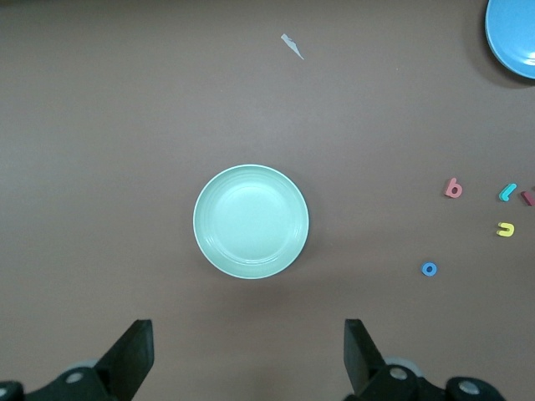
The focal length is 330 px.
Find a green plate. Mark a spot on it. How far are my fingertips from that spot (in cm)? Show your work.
Where the fingertips would meet: at (249, 326), depth ≈ 16.4 cm
Green plate: at (252, 213), depth ≈ 57.1 cm
Ahead = object depth - fingertip depth = 57.1 - 16.4 = 40.7 cm
Right of the fingertips ≈ -2.2 cm
Down from the fingertips ≈ -4.6 cm
Straight-line distance = √(ahead² + right² + down²) = √(40.7² + (-2.2)² + (-4.6)²) = 41.0 cm
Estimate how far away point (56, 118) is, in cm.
56.9
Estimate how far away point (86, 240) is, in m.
0.59
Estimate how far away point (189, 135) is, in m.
0.57
